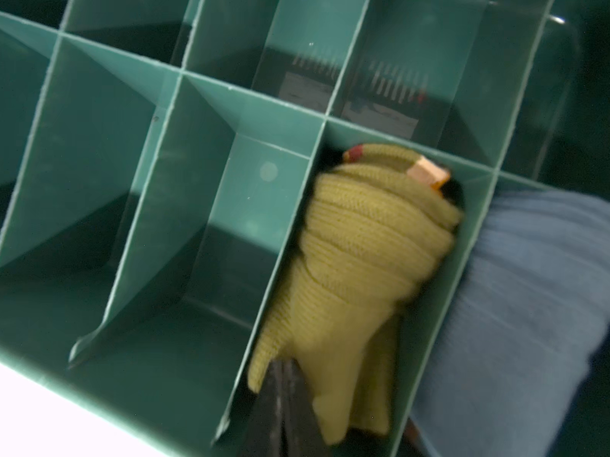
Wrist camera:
Along the camera's viewing axis, the surface at (527, 208) is 89 millimeters out.
The depth at the surface at (10, 390) is 176 millimeters.
The distance from the camera to the surface at (294, 123) is 108 millimeters.
The camera is separated from the surface at (547, 35) by 150 millimeters.
The distance between the lens and the surface at (3, 64) is 122 millimeters.
The segment joining the surface at (10, 390) and the surface at (3, 64) has a length of 213 millimeters.
Along the camera's viewing axis, the surface at (302, 83) is 159 millimeters out.
